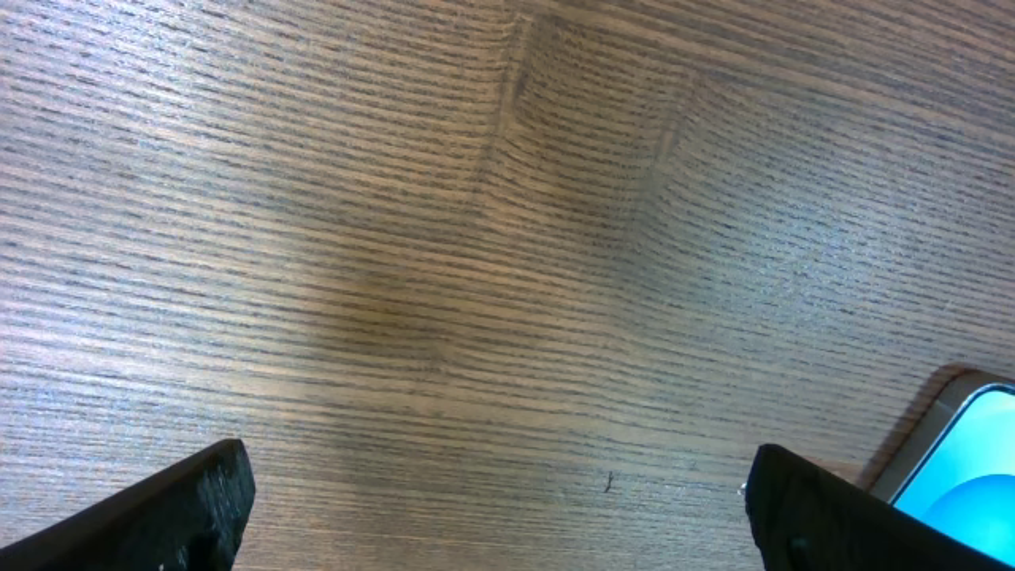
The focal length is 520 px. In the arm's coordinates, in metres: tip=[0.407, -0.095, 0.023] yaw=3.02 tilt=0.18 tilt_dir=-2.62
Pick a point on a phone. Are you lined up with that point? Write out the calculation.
Phone: at (946, 482)
Going straight down, the gripper lands at: (484, 373)
Gap right in the image ≈ 0.140 m
Gap up in the image ≈ -0.044 m
Image right, in the arm's axes = (cos(yaw), sin(yaw)) = (cos(3.02), sin(3.02)) = (-0.993, 0.121)
Image up, in the arm's axes = (-sin(yaw), cos(yaw)) = (-0.121, -0.993)
Move = gap right * image right + gap up * image up = 0.140 * (-0.993, 0.121) + (-0.044) * (-0.121, -0.993) = (-0.134, 0.061) m
Target = tip + move = (0.407, -0.095) + (-0.134, 0.061) = (0.273, -0.034) m
Distance to move = sqrt((-0.134)^2 + 0.061^2) = 0.147 m
Lined up (within 0.02 m)? 0.147 >= 0.02, so no
